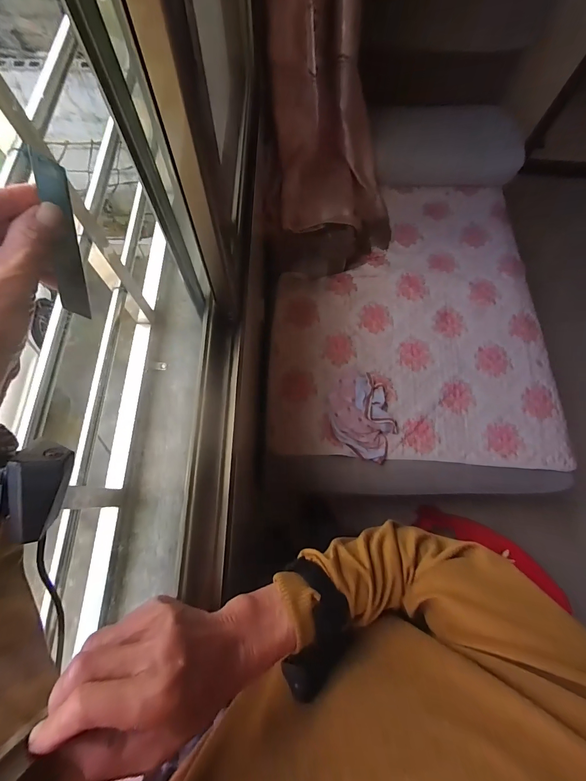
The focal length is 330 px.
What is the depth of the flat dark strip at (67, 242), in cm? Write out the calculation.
Edge pixels: (45, 156), (78, 315)
Physical span: about 10.8 cm
Span in pixels = sqrt((78 - 45)^2 + (315 - 156)^2) = 162 px
Distance from the camera = focal length * physical span / span in pixels = 330 * 10.8 / 162 = 22.0 cm
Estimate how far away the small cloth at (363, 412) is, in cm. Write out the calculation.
Edge pixels: (366, 372), (366, 460)
Physical span: about 29.0 cm
Span in pixels = 460 - 372 = 88 px
Distance from the camera = focal length * physical span / span in pixels = 330 * 29.0 / 88 = 108.8 cm
